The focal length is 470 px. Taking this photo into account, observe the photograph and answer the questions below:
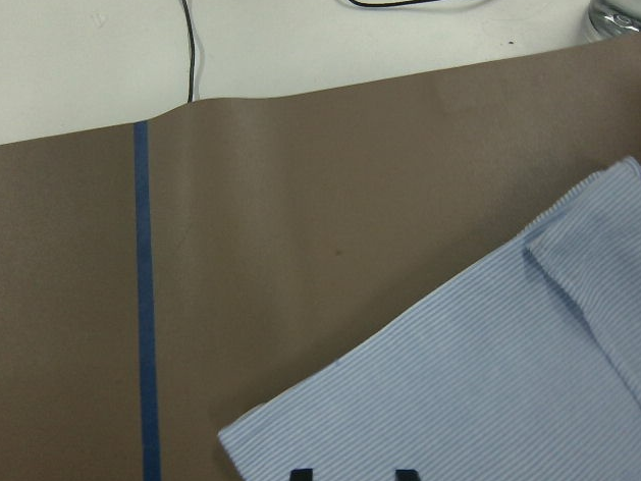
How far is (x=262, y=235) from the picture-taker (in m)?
0.288

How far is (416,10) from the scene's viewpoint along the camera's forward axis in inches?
17.75

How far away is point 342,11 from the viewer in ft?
1.498

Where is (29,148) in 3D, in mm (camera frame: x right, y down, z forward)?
(-199, -63, 323)

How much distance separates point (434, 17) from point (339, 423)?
1.235ft

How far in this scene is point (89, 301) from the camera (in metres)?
0.284

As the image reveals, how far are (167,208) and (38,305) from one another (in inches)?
3.78

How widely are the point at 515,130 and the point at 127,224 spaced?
0.821ft

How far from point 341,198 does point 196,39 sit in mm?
272

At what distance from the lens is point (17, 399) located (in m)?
0.269

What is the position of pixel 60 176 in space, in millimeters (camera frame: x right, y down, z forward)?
(-172, -42, 313)

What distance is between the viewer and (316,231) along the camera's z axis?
0.940 ft

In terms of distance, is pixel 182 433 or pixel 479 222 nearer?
pixel 182 433

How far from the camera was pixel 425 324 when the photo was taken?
0.853 ft

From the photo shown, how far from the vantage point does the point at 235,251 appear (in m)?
0.286

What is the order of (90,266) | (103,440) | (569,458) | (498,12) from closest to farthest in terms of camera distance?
(569,458) → (103,440) → (90,266) → (498,12)

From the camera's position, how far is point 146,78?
0.447m

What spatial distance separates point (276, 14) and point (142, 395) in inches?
14.50

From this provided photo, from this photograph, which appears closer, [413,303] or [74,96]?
[413,303]

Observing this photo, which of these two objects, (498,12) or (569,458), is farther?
(498,12)

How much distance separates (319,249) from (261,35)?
27.2 centimetres

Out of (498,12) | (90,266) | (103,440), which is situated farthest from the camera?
(498,12)

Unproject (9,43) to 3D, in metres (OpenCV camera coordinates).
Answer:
(-0.314, -0.199, 0.476)
